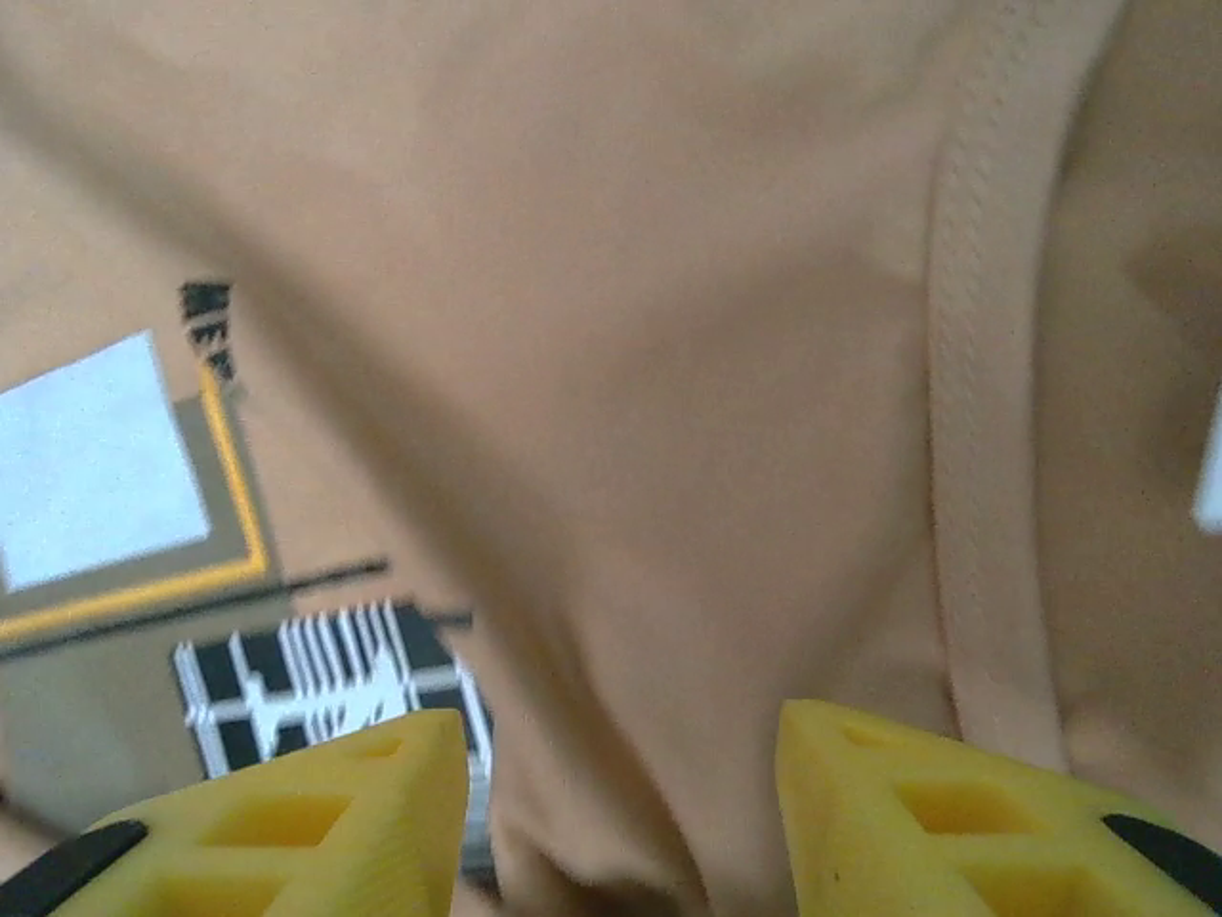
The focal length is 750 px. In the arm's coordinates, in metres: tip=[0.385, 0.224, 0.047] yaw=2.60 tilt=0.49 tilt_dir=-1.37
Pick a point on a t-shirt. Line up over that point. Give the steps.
T-shirt: pixel (631, 383)
Going straight down, the gripper lands at: (680, 663)
Gap right in the image ≈ -0.008 m
Gap up in the image ≈ 0.046 m
Image right, in the arm's axes = (cos(yaw), sin(yaw)) = (cos(2.60), sin(2.60)) = (-0.857, 0.516)
Image up, in the arm's axes = (-sin(yaw), cos(yaw)) = (-0.516, -0.857)
Move = gap right × image right + gap up × image up = -0.008 × (-0.857, 0.516) + 0.046 × (-0.516, -0.857) = (-0.017, -0.044) m
Goal = tip + move = (0.385, 0.224) + (-0.017, -0.044) = (0.368, 0.180) m
Distance to move = √((-0.017)² + (-0.044)²) = 0.047 m
Lined up before moving (within 0.02 m)? 0.047 ≥ 0.02, so no
